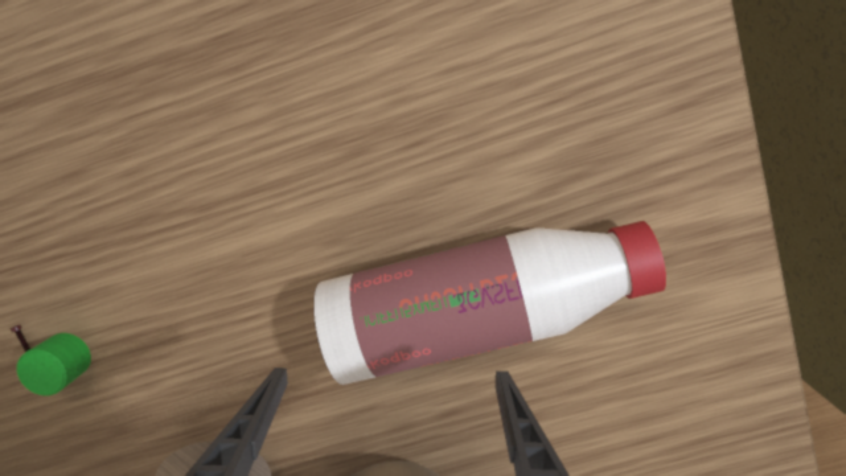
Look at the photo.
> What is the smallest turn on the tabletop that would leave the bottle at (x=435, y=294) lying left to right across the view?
15 deg
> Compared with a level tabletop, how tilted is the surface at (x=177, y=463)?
90 deg
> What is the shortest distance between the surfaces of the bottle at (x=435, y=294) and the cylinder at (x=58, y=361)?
12.6 cm
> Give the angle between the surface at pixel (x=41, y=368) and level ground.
0 deg
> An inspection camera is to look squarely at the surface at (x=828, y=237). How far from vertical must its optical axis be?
90 deg
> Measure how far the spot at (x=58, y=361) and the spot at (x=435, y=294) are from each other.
17.7 cm
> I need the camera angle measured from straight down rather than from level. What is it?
15 deg
